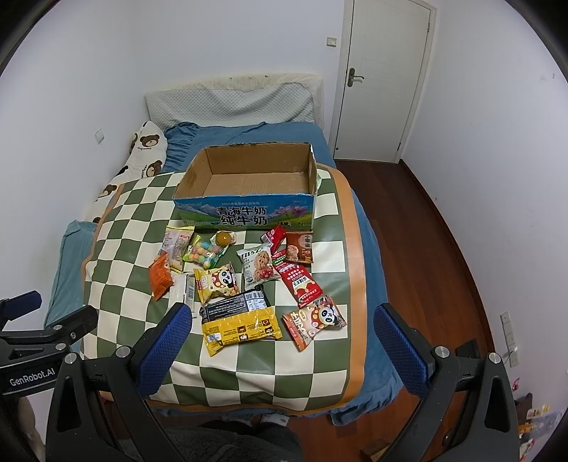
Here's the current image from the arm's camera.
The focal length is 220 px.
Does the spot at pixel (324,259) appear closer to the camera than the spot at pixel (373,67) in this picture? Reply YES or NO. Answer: YES
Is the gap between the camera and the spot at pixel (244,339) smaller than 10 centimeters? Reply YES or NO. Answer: NO
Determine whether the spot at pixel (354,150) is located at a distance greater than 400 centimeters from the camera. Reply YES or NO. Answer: NO
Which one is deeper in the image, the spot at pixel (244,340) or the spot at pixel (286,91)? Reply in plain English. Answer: Checking the spot at pixel (286,91) against the spot at pixel (244,340), the farther from the camera turns out to be the spot at pixel (286,91).
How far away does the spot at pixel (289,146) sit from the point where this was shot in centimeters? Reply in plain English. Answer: The z-distance from the camera to the spot at pixel (289,146) is 52.6 centimeters.
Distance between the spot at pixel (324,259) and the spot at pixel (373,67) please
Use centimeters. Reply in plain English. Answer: A straight line from the spot at pixel (324,259) to the spot at pixel (373,67) would be 189.8 centimeters long.
